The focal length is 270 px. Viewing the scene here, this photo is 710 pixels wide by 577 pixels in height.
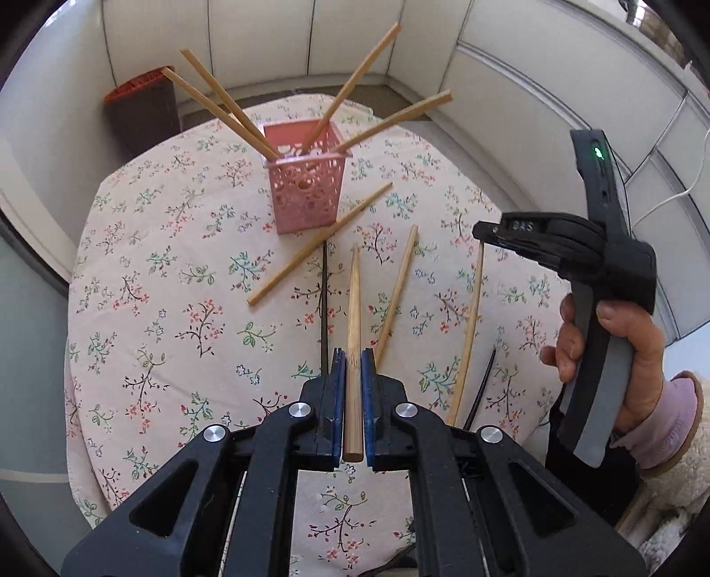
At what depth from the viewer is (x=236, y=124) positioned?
0.487 feet

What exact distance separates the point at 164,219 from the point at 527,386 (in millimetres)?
469

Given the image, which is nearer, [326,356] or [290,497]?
[290,497]

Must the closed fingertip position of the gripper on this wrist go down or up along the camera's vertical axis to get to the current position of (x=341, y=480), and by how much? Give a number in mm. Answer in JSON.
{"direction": "down", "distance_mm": 120}

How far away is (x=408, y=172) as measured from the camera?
14.35 inches

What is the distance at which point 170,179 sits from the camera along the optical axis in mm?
303

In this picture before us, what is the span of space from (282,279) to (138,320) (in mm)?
163

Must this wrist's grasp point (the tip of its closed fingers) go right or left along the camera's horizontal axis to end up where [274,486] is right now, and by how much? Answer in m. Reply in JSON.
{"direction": "left", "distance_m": 0.019}

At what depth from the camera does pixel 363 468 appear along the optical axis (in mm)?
192

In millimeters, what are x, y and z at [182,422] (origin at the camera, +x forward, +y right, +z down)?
(182, -150, 114)

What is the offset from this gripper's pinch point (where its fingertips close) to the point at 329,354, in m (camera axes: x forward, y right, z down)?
(0.104, -0.022, 0.021)

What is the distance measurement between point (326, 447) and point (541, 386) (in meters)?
0.287

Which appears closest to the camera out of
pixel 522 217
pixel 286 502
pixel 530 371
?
pixel 286 502

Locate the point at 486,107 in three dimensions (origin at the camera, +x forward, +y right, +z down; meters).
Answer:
(0.682, 0.436, -0.607)

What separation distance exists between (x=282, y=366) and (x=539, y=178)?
2.770ft

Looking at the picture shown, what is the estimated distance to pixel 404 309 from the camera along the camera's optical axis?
0.264 m

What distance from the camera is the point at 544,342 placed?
0.270 metres

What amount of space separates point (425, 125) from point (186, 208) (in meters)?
0.999

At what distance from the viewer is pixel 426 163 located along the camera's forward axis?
0.383 metres

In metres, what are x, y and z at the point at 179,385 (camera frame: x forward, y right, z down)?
(0.197, -0.156, 0.085)

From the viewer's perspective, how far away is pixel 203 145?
0.336 metres

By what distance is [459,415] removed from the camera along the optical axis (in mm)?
222

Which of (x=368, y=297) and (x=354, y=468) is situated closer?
(x=354, y=468)

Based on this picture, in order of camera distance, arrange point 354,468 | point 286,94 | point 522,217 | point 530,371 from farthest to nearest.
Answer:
point 286,94 > point 530,371 > point 354,468 > point 522,217

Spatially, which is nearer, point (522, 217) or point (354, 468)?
point (522, 217)

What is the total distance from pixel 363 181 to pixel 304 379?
10.04 inches

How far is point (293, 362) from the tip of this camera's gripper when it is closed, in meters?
0.112
